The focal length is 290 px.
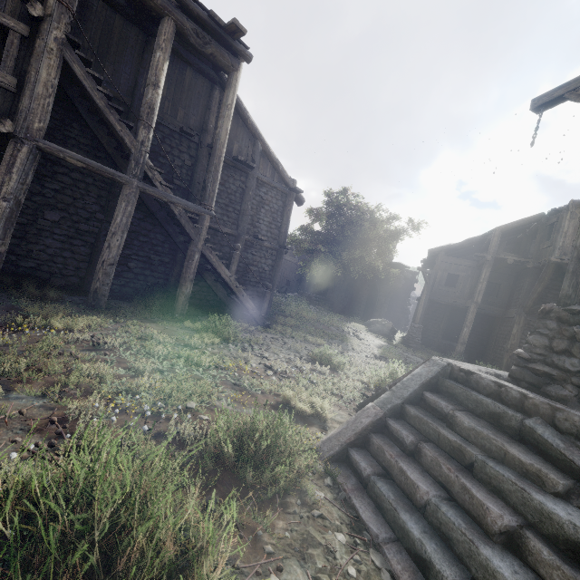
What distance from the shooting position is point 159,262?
36.7 ft

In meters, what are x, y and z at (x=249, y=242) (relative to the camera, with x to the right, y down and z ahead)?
(-1.89, -2.23, 13.62)

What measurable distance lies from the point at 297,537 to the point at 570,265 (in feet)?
15.0

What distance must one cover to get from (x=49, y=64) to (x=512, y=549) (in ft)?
37.5

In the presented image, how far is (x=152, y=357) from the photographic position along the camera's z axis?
5742 millimetres

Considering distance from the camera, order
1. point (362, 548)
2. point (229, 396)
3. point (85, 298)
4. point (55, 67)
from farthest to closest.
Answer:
point (85, 298) → point (55, 67) → point (229, 396) → point (362, 548)

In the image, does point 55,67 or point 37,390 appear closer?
point 37,390

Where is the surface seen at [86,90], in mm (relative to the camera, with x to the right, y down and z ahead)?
(-5232, -5138, 7457)

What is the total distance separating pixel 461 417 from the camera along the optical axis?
3334 mm

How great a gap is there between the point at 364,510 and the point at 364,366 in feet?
24.1

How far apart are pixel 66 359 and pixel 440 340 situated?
74.7 ft

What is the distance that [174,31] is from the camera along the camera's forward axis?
333 inches

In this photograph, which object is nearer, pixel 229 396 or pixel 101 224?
pixel 229 396

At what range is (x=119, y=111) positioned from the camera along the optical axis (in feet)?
26.2

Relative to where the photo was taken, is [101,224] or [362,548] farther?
[101,224]

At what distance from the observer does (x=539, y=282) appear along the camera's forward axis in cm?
1486

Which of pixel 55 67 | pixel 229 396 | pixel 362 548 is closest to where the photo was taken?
pixel 362 548

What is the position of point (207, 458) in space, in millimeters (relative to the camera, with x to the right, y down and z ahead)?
(-848, 1720, 2967)

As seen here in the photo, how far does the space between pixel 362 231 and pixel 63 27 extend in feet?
69.0

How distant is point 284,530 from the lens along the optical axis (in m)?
2.56

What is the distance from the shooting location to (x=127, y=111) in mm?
9828

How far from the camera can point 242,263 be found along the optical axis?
13.5 m

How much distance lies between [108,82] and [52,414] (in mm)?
10703
